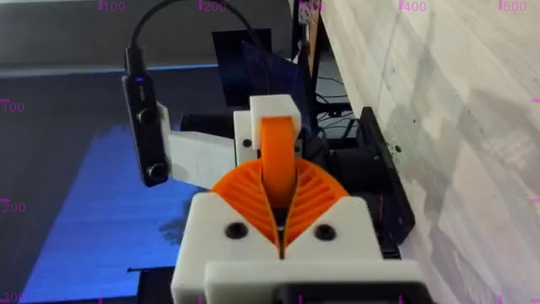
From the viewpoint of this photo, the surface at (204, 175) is 0.326 meters away.
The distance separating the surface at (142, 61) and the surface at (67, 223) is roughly 2.959 meters.
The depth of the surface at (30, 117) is 3.302 meters.
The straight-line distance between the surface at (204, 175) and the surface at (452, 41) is 0.269 meters.
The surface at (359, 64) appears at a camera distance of 0.530 meters.
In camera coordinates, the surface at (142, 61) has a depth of 0.308 meters.
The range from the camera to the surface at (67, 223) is 2.651 meters.
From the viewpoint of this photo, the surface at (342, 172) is 0.419 meters away.
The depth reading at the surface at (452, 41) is 0.276 meters.
